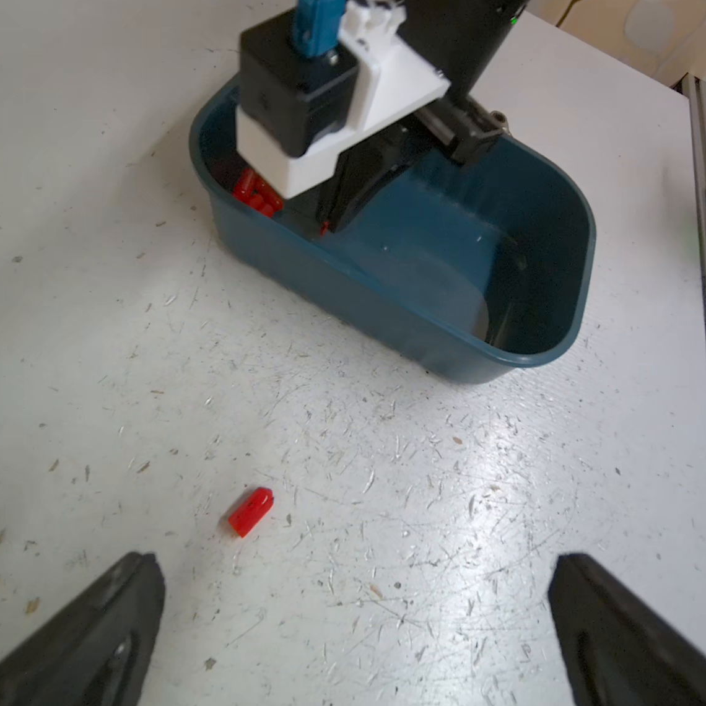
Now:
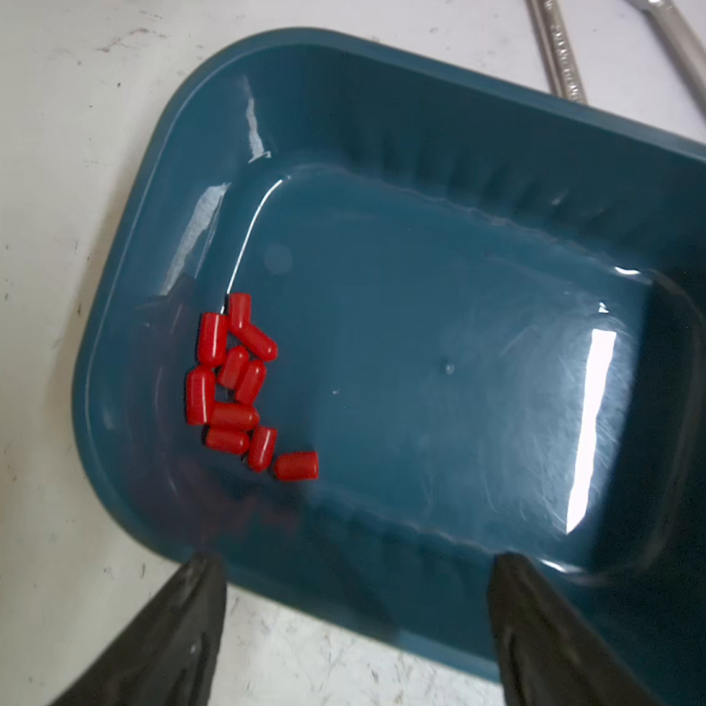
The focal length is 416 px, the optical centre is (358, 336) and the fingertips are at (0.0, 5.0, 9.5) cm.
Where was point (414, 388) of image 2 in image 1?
[365, 251]
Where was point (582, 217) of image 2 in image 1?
[462, 190]
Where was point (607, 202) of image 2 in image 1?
[475, 174]
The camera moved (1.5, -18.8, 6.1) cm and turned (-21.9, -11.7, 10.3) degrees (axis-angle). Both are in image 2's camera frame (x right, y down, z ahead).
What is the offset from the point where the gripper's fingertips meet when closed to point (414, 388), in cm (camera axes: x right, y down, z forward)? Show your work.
Match in image 1: (365, 251)
Lens distortion: small
Corrected for the turn = (365, 251) rotated by (21.9, 11.7, -10.3) degrees = (426, 49)
Shift in y = 49 − 388 = -339 px
Pixels from centre = 49 − 336 = -287 px
Depth = (focal length × move down − pixels from centre × move ahead) / shift = (416 × (-18.8) − (-287) × 6.1) / (-339) = (-7820.8 − (-1750.7)) / (-339) = -6070.1 / (-339) = 17.9 cm
Right of the camera = (x − centre x) × depth / focal length = (414 − 358) × 17.9 / 416 = 2.4 cm
Down from the camera = (y − centre y) × depth / focal length = (388 − 336) × 17.9 / 416 = 2.2 cm
From the fingertips = (right, down, depth) − fingertips = (2.4, 2.2, 17.9) − (0.0, 5.0, 9.5) = (2.4, -2.8, 8.4) cm
Is that point where the fingertips would close? no
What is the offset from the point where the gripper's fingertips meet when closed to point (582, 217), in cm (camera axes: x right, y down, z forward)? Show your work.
Match in image 1: (462, 190)
Lens distortion: small
Corrected for the turn = (462, 190) rotated by (21.9, 11.7, -10.3) degrees = (547, -87)
Shift in y = -87 − 217 = -304 px
Pixels from centre = -87 − 336 = -423 px
Depth = (focal length × move down − pixels from centre × move ahead) / shift = (416 × (-18.8) − (-423) × 6.1) / (-304) = (-7820.8 − (-2580.3)) / (-304) = -5240.5 / (-304) = 17.2 cm
Right of the camera ≈ 9.3 cm
Down from the camera ≈ -4.6 cm
From the fingertips = (right, down, depth) − fingertips = (9.3, -4.6, 17.2) − (0.0, 5.0, 9.5) = (9.3, -9.6, 7.7) cm
Is that point where the fingertips would close? no
